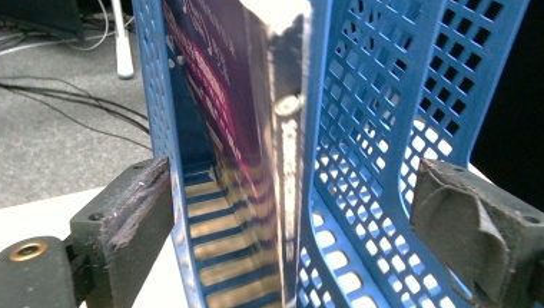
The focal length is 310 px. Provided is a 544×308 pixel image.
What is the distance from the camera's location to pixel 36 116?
1176 mm

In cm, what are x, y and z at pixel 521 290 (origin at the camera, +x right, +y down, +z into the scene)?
(5.3, 2.9, 6.6)

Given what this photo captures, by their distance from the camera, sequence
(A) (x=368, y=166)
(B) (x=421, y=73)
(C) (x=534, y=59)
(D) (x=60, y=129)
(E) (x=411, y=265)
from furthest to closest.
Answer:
(D) (x=60, y=129) > (C) (x=534, y=59) > (A) (x=368, y=166) > (E) (x=411, y=265) > (B) (x=421, y=73)

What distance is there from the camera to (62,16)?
135.8 cm

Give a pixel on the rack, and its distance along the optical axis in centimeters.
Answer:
(368, 165), 27.1 centimeters

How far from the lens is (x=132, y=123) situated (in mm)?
1236

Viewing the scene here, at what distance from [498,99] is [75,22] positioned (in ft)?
5.842

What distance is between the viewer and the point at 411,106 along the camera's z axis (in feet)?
0.727

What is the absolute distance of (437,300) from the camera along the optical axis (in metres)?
0.228

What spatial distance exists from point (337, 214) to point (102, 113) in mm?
1213

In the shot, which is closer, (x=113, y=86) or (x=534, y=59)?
(x=534, y=59)

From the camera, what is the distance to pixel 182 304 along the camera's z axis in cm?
25.3

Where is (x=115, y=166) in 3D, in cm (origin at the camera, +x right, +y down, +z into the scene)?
(-55.0, 4.5, 107.2)

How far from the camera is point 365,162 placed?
27.5 cm

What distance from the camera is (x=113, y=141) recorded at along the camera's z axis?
1155 mm

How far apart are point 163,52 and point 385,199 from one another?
0.662 ft

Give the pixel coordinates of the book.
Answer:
(248,131)

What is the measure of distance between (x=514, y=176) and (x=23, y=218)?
57.49 inches

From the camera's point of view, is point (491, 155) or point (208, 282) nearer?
point (208, 282)
